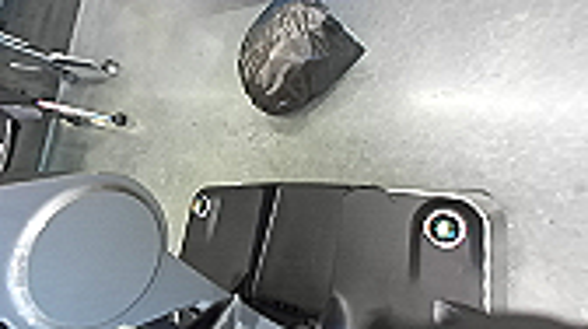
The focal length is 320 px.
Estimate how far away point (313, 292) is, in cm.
57.4
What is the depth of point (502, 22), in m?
0.737
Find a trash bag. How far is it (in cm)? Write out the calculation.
Position in the image: (302, 50)
Endpoints: (257, 23), (324, 90)
Apparent size = √((324 - 257)² + (90 - 23)²) = 95 px
Real size ≈ 24.6 cm
Distance from the camera = focal length × real size / apparent size = 320 × 24.6 / 95 = 82.9 cm
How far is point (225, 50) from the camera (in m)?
1.237
